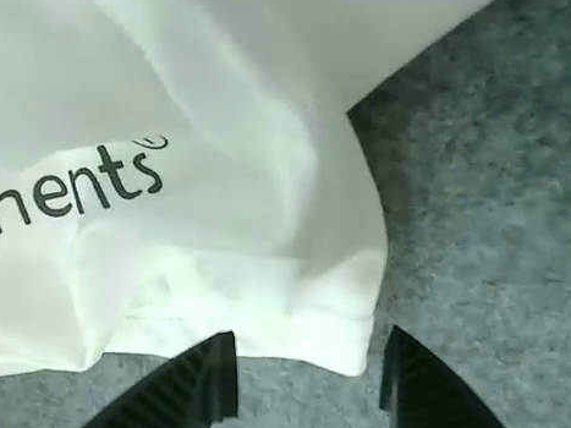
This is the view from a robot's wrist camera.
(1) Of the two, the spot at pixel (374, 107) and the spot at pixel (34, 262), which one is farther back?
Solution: The spot at pixel (34, 262)
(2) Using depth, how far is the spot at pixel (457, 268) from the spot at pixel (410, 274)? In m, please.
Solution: 0.013 metres
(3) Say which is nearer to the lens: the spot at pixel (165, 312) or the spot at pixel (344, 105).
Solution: The spot at pixel (344, 105)
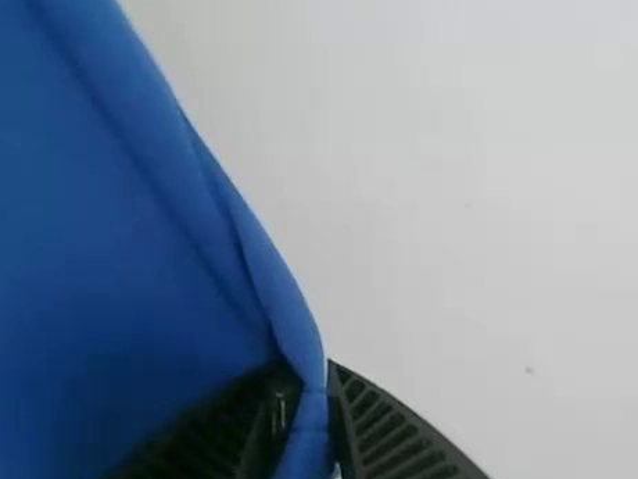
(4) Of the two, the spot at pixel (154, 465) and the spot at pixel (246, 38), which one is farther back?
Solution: The spot at pixel (246, 38)
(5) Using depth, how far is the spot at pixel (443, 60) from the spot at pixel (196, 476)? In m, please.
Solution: 0.186 metres
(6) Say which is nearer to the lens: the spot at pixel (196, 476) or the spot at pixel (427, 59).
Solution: The spot at pixel (196, 476)
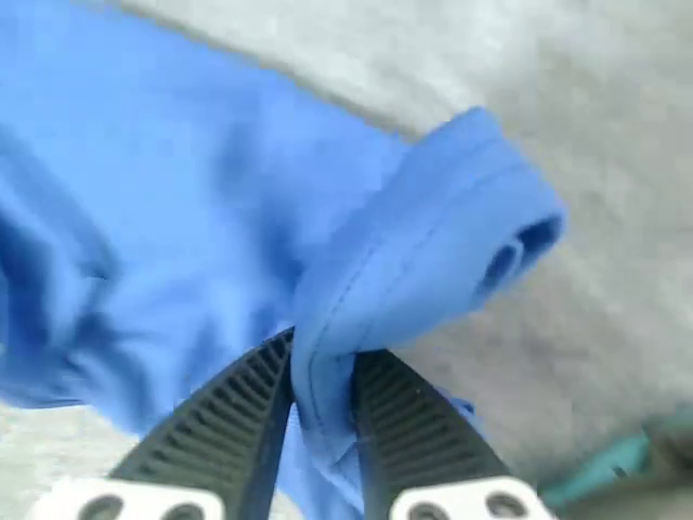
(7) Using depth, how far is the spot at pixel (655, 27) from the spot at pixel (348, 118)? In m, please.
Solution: 0.101 metres
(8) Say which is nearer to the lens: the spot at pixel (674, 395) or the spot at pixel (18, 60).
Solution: The spot at pixel (18, 60)
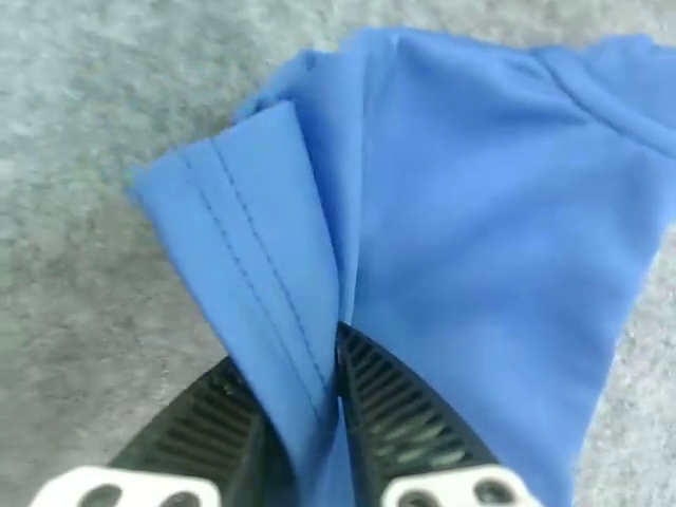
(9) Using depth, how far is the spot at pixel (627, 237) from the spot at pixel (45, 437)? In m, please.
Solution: 0.207 metres
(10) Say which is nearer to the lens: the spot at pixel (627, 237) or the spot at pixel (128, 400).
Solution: The spot at pixel (128, 400)
